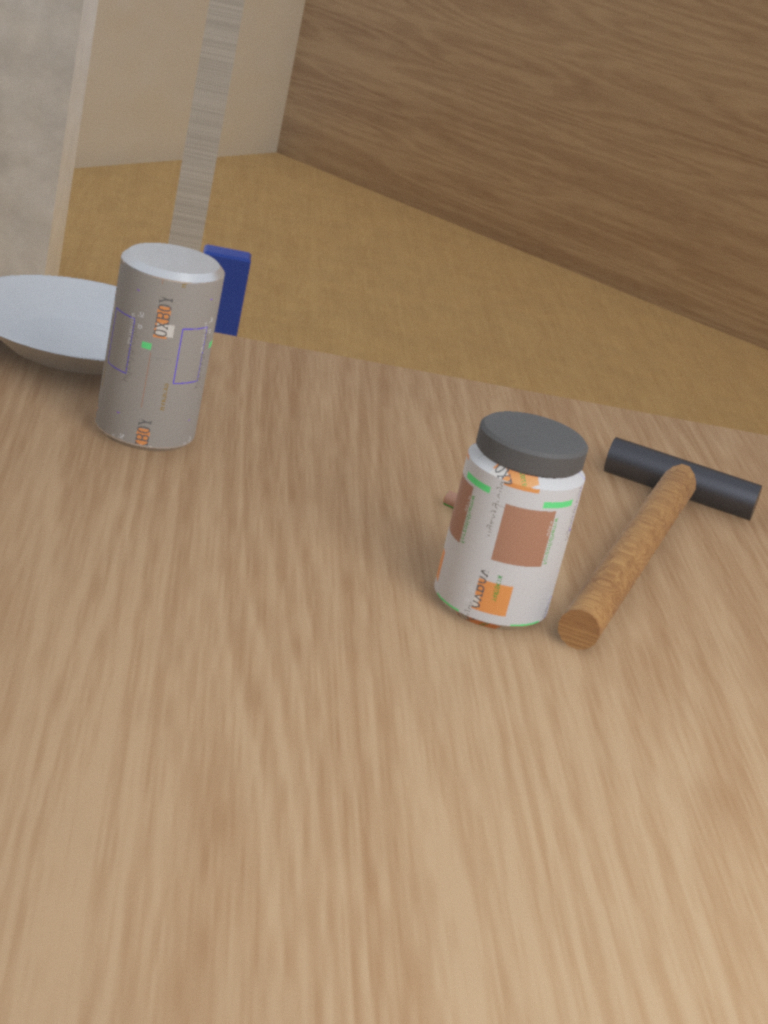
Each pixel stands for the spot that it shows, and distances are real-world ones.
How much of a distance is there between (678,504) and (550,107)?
10.825 feet

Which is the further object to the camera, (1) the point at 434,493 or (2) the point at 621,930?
(1) the point at 434,493

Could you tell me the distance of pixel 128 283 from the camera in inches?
44.20

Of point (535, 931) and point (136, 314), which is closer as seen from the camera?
point (535, 931)

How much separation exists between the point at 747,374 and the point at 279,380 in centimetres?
276.7

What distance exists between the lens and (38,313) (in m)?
1.33

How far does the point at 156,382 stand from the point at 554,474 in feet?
0.94

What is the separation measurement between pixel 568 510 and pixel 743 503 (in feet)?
0.96

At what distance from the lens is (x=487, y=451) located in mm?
1003

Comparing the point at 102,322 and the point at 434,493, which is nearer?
the point at 434,493

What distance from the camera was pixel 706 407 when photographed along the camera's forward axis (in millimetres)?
3676

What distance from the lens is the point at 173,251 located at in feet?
3.78

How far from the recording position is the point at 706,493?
1272mm

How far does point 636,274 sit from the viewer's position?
4.32 meters

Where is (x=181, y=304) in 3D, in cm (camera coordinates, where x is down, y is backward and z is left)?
(-13.0, -111.9, 12.6)

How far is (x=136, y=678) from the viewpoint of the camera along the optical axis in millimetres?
900

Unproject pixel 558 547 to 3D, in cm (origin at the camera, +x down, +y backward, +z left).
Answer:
(2.0, -102.2, -10.0)

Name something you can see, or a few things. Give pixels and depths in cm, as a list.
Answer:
- can (158, 346): 112.8 cm
